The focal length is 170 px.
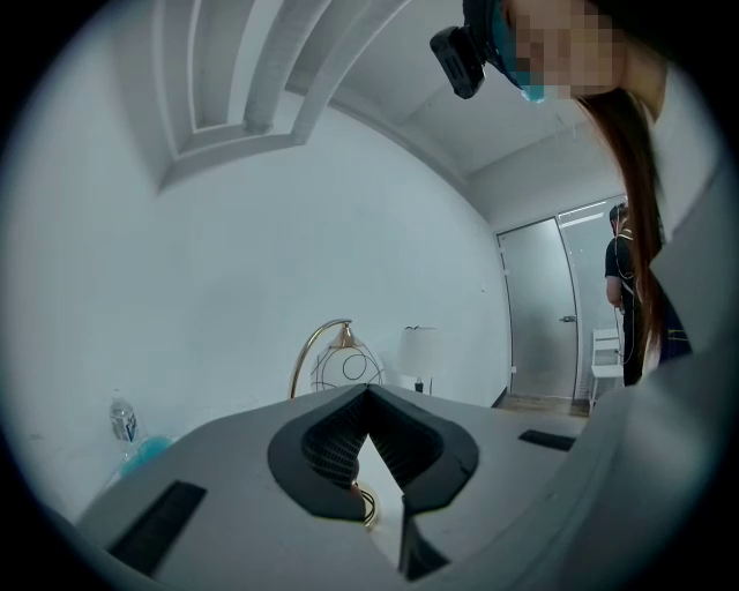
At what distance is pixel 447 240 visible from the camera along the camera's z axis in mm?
1253

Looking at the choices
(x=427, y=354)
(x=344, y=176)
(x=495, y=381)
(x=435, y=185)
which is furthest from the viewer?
(x=495, y=381)

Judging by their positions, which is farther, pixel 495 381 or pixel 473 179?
pixel 473 179

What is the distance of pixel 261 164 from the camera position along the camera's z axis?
21.17 inches

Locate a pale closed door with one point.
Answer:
(537,313)

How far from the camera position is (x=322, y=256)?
0.66 m

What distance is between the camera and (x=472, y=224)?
168.1 cm

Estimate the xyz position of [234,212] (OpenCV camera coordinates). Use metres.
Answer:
(-0.467, -0.285, 0.479)

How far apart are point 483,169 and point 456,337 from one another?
2.83 m

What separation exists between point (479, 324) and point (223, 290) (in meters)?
1.78

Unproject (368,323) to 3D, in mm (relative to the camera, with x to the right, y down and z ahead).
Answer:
(-4, 124, 740)

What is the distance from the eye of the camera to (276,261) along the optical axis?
0.55 metres

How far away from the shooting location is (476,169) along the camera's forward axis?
7.114 ft

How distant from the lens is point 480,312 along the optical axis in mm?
1470

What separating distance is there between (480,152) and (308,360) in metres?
3.22

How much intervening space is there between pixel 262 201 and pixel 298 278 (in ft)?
1.07

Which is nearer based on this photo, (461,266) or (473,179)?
(461,266)

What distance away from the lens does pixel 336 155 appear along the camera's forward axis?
75.6 cm
